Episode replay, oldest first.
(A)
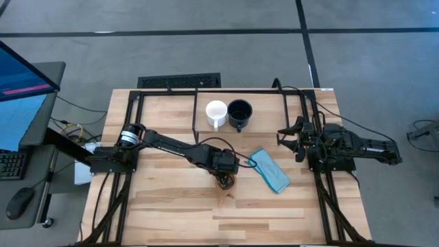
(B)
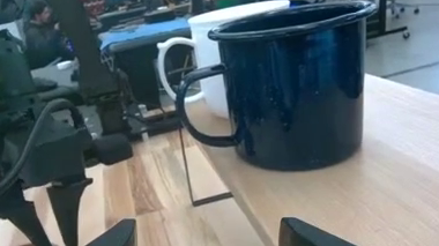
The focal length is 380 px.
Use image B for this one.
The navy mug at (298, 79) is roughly 105 mm across.
